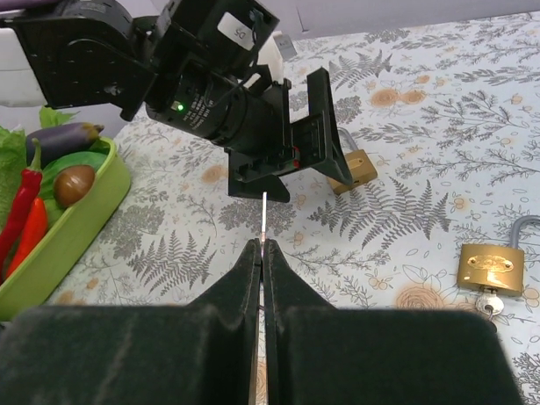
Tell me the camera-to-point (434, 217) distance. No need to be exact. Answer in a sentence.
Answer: That's 36 centimeters.
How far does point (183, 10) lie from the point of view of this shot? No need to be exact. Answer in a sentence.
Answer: It's about 23 centimeters away.
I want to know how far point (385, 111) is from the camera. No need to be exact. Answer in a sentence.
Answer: It's roughly 49 centimeters from the lens.
